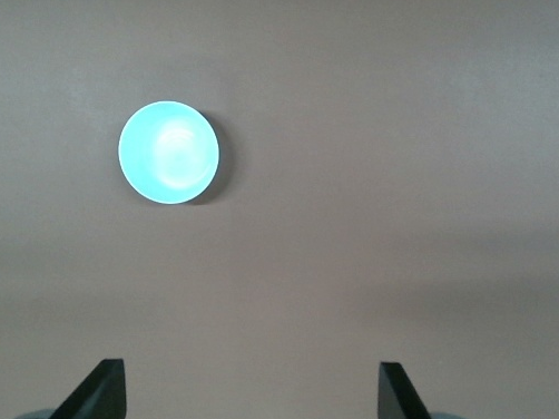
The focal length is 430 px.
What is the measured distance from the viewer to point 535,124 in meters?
0.523

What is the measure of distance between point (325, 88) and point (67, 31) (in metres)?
0.330

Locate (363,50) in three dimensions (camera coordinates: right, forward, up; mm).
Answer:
(102, 523, 192)

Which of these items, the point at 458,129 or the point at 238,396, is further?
the point at 238,396

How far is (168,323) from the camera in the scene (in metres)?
0.579

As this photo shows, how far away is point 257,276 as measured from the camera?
1.851 feet

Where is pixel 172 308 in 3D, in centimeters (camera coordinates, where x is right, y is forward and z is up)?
(-14.4, 57.6, -13.2)

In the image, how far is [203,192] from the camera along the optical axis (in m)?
0.554

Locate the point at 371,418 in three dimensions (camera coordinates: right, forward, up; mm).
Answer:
(125, 580, -285)

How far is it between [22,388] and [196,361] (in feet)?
0.832

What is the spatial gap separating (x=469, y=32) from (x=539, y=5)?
87 millimetres

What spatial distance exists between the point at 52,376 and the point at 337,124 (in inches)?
20.44

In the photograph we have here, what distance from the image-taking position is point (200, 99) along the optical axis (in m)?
0.541

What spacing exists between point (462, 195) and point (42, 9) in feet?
1.879

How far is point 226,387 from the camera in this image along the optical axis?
58.6 centimetres

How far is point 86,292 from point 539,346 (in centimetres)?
60.6

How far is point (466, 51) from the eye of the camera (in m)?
0.517

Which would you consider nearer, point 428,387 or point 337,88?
point 337,88

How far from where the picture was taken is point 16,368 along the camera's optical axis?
1.965 ft

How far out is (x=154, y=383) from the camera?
59.1cm

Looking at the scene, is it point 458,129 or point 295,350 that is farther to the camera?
point 295,350
